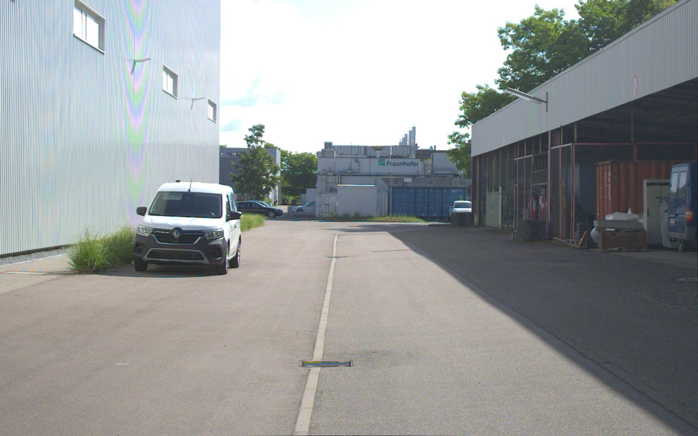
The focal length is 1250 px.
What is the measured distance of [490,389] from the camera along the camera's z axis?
10.0 m

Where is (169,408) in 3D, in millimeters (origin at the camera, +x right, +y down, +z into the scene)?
(-1320, 1439, 9266)

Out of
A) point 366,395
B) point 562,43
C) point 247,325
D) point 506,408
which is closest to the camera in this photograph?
point 506,408

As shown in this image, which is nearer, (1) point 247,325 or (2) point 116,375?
(2) point 116,375

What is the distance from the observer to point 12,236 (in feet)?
84.7

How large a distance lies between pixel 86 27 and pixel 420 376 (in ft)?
78.5

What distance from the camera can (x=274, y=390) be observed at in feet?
33.9

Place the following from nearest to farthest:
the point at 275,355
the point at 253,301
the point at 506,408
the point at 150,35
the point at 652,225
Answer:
the point at 506,408 → the point at 275,355 → the point at 253,301 → the point at 652,225 → the point at 150,35

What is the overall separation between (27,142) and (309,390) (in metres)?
18.0

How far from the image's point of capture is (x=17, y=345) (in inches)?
488

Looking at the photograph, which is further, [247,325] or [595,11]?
[595,11]

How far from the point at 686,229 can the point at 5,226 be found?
16369 mm

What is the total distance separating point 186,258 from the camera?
23676 millimetres

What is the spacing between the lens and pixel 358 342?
46.0 ft

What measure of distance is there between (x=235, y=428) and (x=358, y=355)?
430 cm

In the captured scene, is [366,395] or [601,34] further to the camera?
[601,34]

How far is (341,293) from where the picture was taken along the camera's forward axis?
2084 cm

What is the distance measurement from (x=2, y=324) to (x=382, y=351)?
445 cm

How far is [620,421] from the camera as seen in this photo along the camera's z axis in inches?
334

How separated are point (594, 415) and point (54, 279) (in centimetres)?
1396

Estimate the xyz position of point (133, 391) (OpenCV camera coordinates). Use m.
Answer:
(-1.69, 1.41, 9.90)

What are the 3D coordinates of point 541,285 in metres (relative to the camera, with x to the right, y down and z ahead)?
(3.35, 1.23, 21.42)

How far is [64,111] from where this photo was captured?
3030cm
